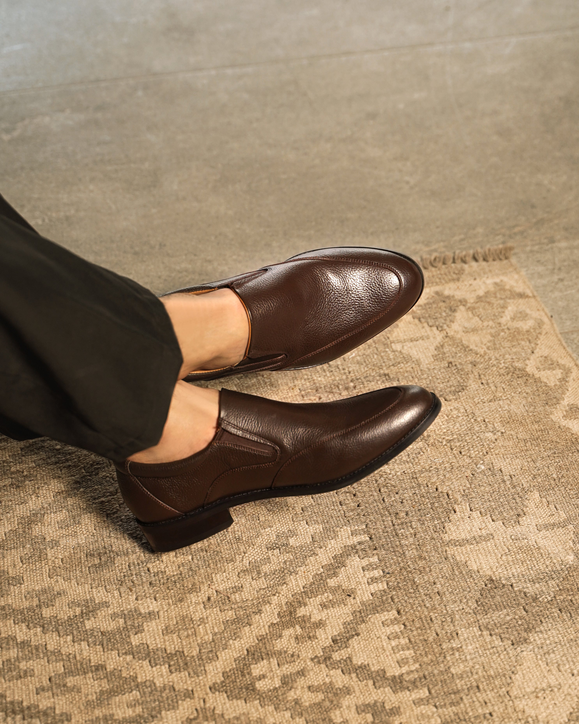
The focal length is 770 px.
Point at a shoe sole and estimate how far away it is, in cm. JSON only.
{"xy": [221, 507], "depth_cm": 65.2}
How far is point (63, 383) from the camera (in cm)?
50.6
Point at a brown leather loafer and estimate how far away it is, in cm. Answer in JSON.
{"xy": [272, 459], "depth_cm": 63.9}
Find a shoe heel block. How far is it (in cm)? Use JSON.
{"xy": [185, 529], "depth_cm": 65.0}
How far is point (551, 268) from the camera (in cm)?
87.1
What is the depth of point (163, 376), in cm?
53.8
